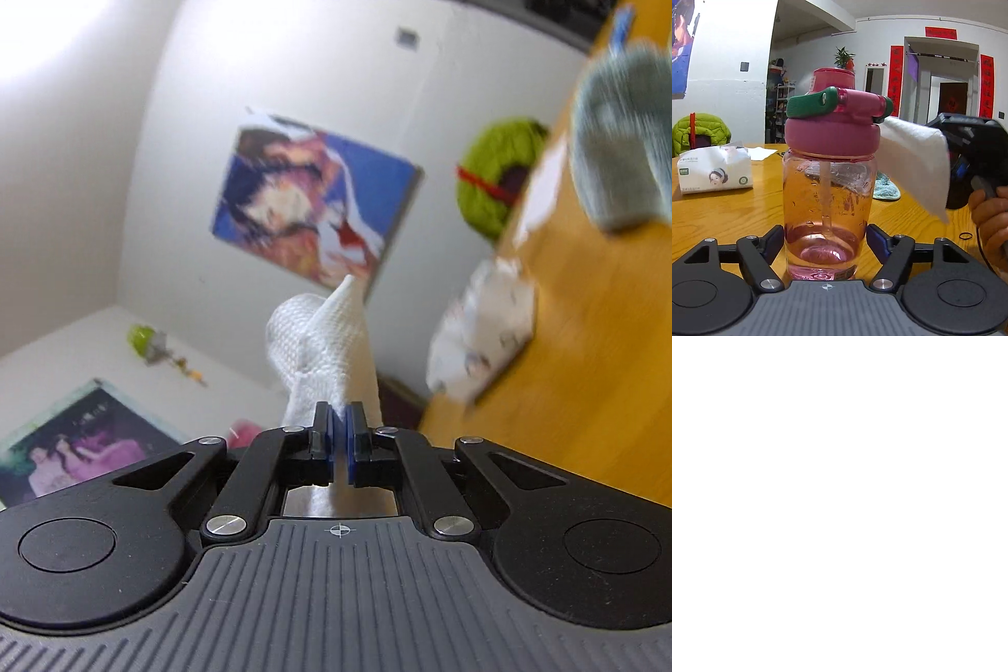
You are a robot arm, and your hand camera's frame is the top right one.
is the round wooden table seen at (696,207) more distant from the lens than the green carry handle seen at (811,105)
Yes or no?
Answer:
yes
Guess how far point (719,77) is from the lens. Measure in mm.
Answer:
The distance from the camera to point (719,77) is 1260mm.
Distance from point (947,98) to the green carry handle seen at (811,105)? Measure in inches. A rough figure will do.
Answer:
The segment joining the green carry handle seen at (811,105) and point (947,98) has a length of 171in.
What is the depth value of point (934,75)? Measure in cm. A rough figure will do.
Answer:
From the viewpoint of this photo, point (934,75) is 330cm away.
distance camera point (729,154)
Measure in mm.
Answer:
Along the camera's viewing axis, point (729,154) is 325mm out.
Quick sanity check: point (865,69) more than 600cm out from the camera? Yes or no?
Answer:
no
